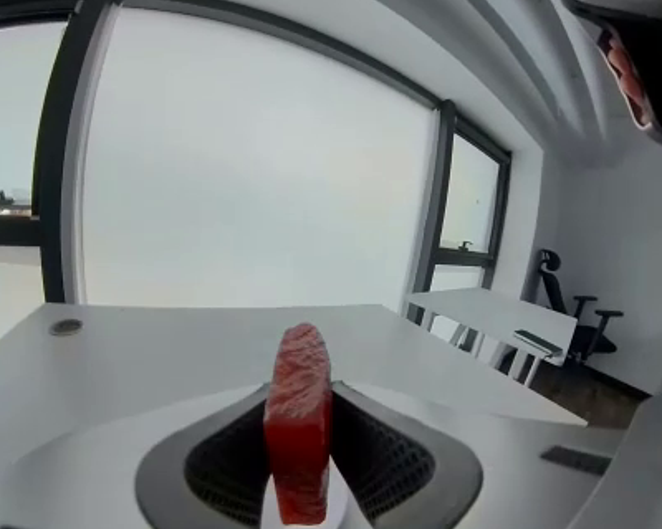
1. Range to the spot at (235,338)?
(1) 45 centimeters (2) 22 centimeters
1
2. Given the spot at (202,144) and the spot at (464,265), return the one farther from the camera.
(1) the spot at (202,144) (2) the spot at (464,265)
2
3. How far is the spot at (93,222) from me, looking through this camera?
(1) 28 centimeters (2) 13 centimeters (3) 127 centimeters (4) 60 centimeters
4
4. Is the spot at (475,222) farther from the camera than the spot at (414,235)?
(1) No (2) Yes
2
